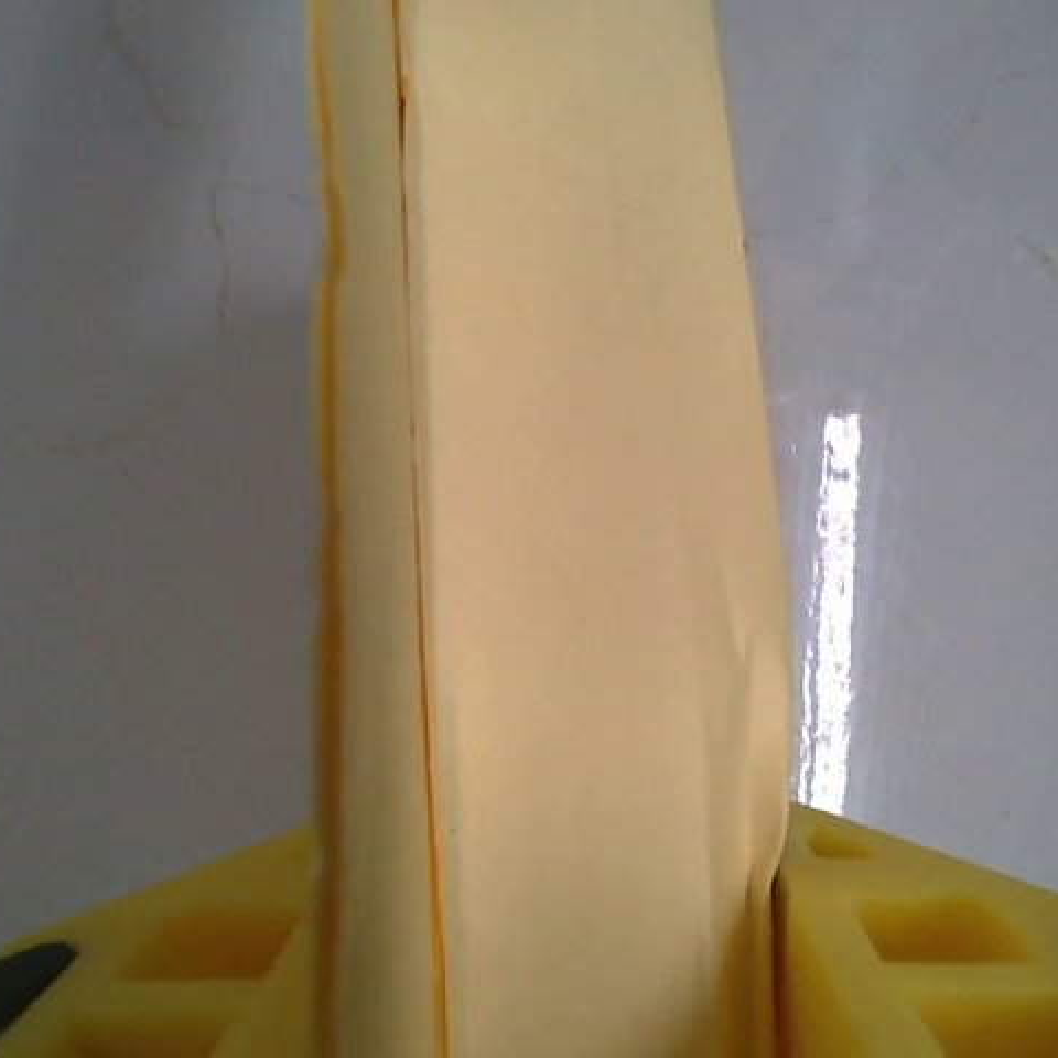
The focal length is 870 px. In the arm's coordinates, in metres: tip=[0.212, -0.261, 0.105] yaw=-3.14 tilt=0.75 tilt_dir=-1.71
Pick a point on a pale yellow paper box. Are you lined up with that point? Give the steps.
Pale yellow paper box: pixel (569, 486)
Spot straight below the gripper: (584, 850)
Gap right in the picture ≈ -0.005 m
Gap up in the picture ≈ 0.031 m
Picture right, in the arm's axes = (cos(yaw), sin(yaw)) = (cos(-3.14), sin(-3.14)) = (-1.000, -0.002)
Picture up, in the arm's axes = (-sin(yaw), cos(yaw)) = (0.002, -1.000)
Move = gap right * picture right + gap up * picture up = -0.005 * (-1.000, -0.002) + 0.031 * (0.002, -1.000) = (0.005, -0.031) m
Goal = tip + move = (0.212, -0.261) + (0.005, -0.031) = (0.217, -0.292) m
Distance to move = sqrt(0.005^2 + (-0.031)^2) = 0.031 m
Lined up (within 0.02 m)? 0.031 >= 0.02, so no
